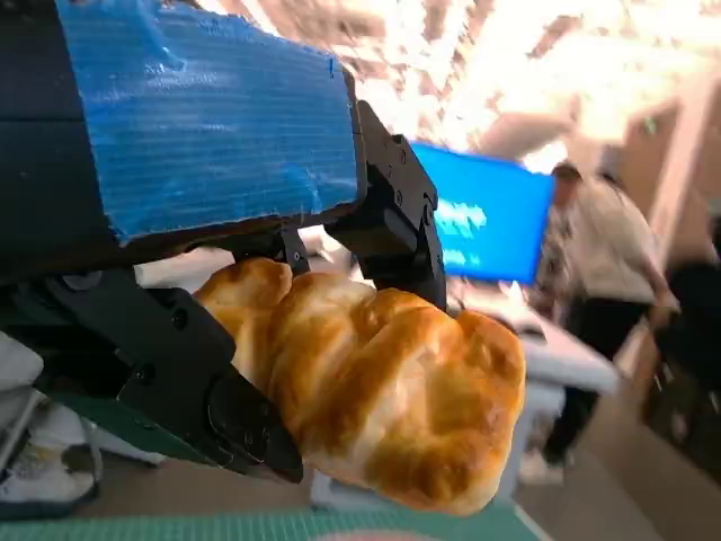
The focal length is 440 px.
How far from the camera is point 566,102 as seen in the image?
3.959m

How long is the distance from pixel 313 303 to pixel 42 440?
1607 mm

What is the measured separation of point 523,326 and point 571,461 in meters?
1.291

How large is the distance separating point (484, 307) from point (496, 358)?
110.6cm

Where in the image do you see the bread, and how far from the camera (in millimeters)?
(388, 393), 96 millimeters

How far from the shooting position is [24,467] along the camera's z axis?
4.064 feet

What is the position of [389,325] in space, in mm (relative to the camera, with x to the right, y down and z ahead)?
(7, 12, 106)

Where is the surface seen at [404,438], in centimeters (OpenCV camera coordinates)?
(1.0, 3.6, 9.6)

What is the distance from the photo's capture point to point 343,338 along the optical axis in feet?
0.347

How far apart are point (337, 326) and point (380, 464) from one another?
33 millimetres

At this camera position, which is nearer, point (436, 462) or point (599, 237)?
point (436, 462)

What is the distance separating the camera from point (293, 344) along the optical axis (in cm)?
10.5

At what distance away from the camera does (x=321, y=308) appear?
0.112 metres

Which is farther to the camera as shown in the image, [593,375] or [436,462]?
[593,375]

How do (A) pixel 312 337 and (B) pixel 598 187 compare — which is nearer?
(A) pixel 312 337

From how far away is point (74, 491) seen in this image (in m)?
1.218

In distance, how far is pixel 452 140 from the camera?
4532mm

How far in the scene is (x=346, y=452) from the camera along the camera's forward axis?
0.096 m
